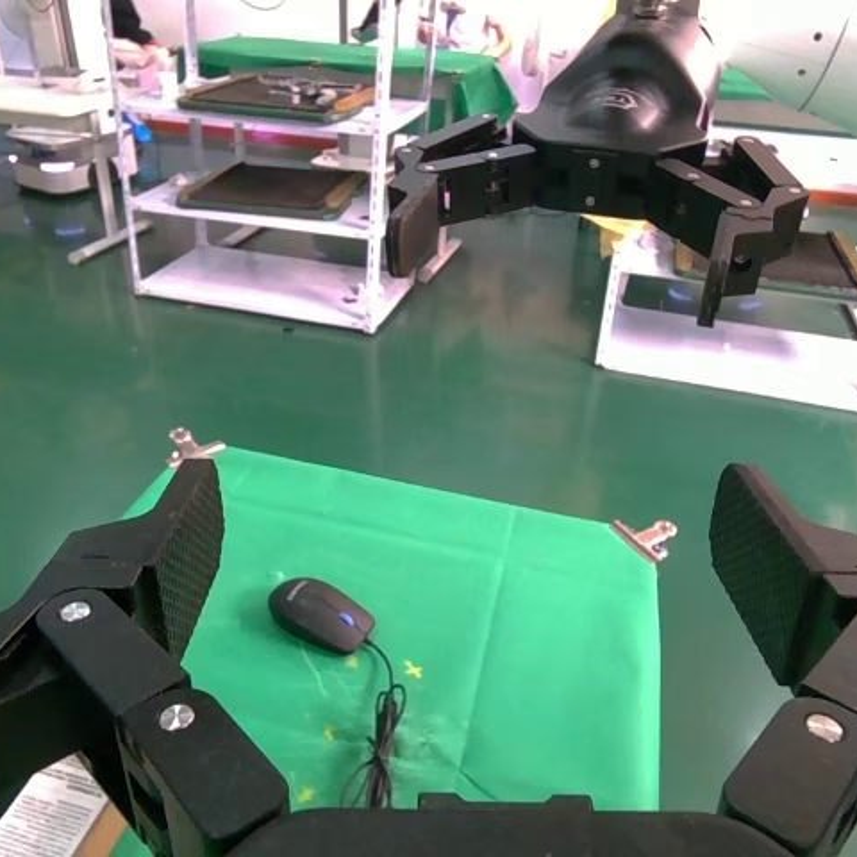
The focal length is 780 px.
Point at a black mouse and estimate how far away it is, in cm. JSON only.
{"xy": [315, 611], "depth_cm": 74.7}
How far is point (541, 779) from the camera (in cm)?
65.4
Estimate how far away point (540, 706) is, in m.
0.719
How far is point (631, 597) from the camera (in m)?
0.844
